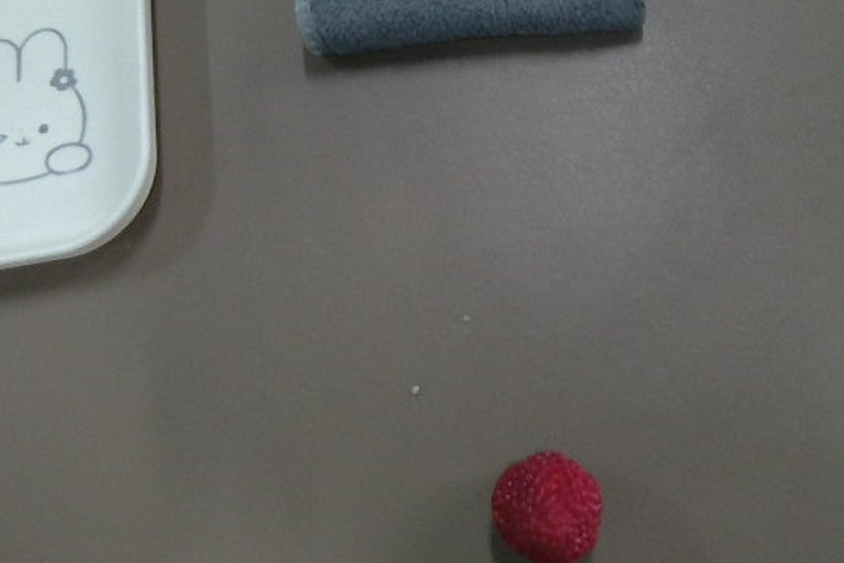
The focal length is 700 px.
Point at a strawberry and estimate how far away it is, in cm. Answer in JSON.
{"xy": [548, 507], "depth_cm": 19.0}
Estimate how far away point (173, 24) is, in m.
0.27
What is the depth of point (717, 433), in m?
0.22
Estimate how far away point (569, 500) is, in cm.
19.3
